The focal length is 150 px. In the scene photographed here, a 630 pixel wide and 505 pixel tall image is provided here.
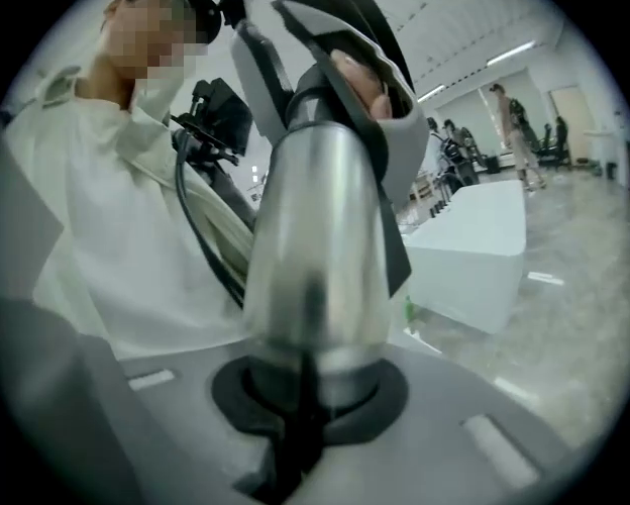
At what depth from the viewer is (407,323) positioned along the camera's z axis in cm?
98.9

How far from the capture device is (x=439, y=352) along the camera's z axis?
2.170 ft

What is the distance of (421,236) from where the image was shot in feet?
3.027

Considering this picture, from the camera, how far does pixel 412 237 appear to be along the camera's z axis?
38.42 inches

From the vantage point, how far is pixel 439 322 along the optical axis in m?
0.834

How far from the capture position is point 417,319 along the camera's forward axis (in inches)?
38.05

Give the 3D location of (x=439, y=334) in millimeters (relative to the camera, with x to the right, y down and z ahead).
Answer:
(818, 538, 761)

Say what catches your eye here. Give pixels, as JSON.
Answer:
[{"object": "silver wand", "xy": [314, 249]}]

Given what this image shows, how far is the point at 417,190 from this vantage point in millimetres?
3454

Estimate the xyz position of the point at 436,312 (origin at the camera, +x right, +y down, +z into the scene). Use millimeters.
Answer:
(890, 438, 898)

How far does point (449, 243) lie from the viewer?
692 mm
